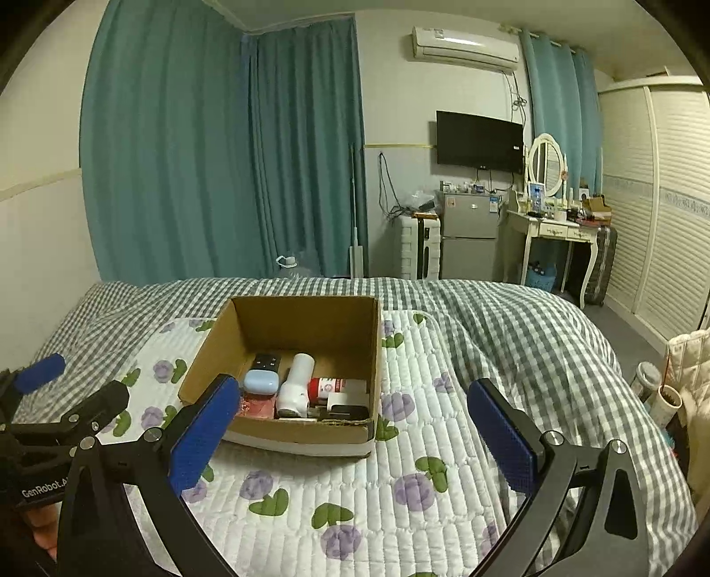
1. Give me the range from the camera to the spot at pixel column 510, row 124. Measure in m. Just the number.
1.56
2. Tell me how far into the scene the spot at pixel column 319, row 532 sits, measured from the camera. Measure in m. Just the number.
0.20
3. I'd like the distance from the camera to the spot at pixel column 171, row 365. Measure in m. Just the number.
0.38
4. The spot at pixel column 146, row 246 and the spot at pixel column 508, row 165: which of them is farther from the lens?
spot at pixel column 508, row 165
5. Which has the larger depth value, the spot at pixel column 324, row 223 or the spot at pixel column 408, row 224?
spot at pixel column 324, row 223
